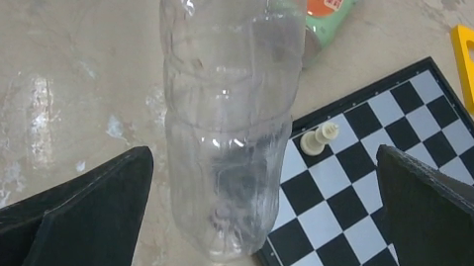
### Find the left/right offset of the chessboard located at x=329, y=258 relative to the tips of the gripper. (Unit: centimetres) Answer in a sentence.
The arm's lateral step to align the jaws with the chessboard located at x=329, y=258 is 6.1 cm right.

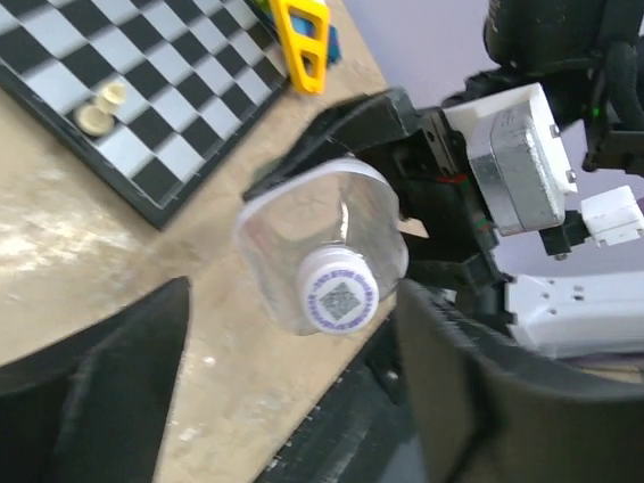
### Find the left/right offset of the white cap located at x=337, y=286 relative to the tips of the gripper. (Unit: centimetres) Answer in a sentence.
The arm's lateral step to align the jaws with the white cap located at x=337, y=286 is 1.6 cm right.

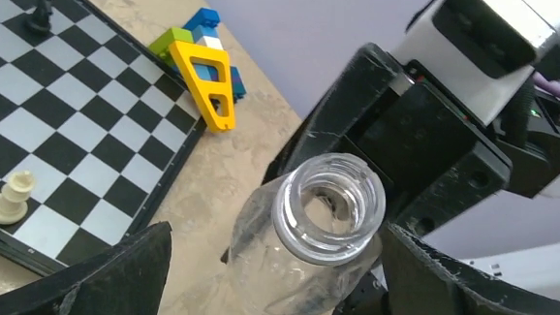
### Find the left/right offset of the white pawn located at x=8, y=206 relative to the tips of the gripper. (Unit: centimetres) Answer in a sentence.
The arm's lateral step to align the jaws with the white pawn located at x=8, y=206 is 21.1 cm left.

